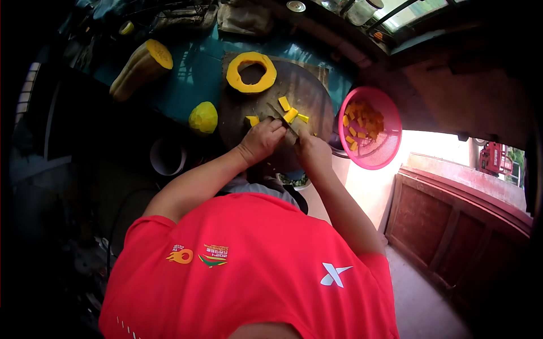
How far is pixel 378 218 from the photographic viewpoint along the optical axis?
4.876ft

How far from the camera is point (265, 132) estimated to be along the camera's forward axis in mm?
387

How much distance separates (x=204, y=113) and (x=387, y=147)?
2.321 ft

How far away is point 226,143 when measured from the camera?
18.96 inches

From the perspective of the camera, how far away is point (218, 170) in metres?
0.351

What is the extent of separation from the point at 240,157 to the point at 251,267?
10.53 inches

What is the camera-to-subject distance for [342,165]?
1.271 metres

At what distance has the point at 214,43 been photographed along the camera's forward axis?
42.8 centimetres

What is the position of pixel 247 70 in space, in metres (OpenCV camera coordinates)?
(-0.074, -0.297, 0.439)

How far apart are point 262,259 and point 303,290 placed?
0.059 metres

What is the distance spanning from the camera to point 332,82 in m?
0.500

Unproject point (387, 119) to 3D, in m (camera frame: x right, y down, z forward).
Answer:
(0.512, -0.242, 0.632)

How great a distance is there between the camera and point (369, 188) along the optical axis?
1590mm

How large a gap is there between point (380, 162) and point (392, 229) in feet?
4.340

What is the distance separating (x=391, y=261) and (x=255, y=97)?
1.918 meters

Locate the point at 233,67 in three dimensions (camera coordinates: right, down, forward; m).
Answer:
(-0.109, -0.289, 0.402)

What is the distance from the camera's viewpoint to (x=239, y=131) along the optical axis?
0.475 meters
